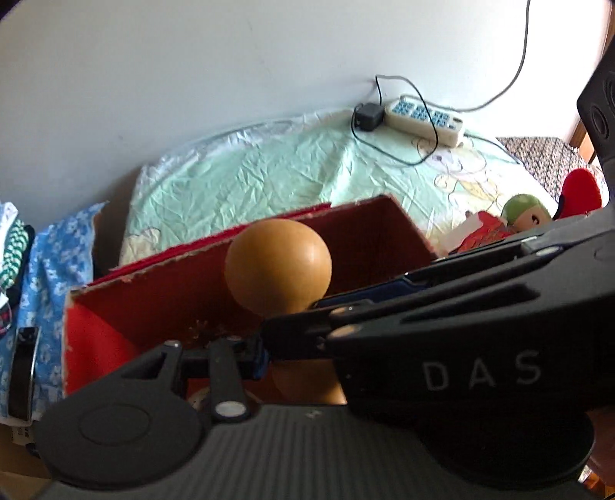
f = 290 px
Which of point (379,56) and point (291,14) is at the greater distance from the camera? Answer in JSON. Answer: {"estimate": "point (379,56)"}
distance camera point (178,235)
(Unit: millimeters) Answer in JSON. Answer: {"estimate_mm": 370}
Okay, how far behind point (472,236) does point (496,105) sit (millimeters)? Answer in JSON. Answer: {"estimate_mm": 360}
